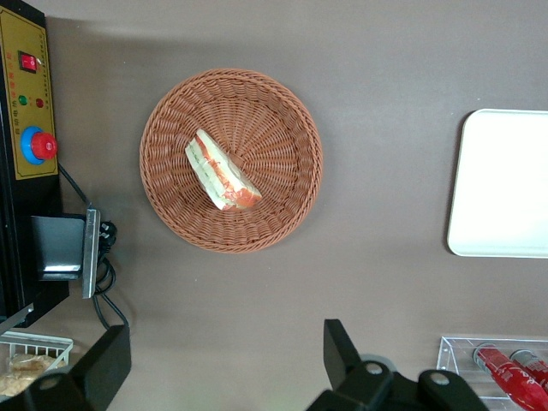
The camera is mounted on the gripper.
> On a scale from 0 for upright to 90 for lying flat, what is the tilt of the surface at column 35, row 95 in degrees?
~4°
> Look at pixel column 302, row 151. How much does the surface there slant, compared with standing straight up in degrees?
~32°
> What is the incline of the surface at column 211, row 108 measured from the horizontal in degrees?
~2°
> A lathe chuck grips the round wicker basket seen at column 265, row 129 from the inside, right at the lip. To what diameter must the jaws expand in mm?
~273 mm
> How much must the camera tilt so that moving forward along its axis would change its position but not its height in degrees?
~79°
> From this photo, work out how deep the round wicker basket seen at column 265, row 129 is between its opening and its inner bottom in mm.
~42 mm
